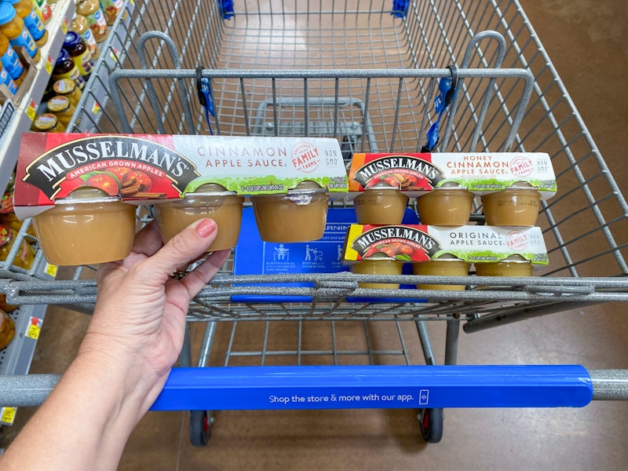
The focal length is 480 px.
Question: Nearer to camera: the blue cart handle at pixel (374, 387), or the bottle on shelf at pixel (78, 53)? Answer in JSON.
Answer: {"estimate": "blue cart handle"}

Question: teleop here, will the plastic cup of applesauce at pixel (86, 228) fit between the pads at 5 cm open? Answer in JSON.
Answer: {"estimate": false}

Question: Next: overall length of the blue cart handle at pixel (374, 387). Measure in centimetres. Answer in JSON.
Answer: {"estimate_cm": 34.5}

